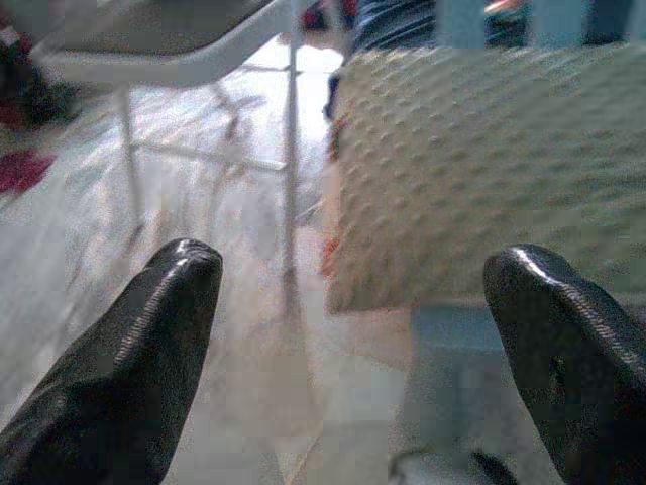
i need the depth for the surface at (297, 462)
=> Looks like 23.2 inches.
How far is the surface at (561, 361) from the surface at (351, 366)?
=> About 24.4 inches, straight-line.
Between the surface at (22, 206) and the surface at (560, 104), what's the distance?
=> 49.0 inches
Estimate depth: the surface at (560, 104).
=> The camera is 12.3 inches from the surface at (560, 104).
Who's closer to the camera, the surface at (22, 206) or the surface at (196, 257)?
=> The surface at (196, 257) is nearer.
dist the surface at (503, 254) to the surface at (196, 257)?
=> Around 2.7 inches, point to point.
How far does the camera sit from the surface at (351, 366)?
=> Maybe 26.1 inches.
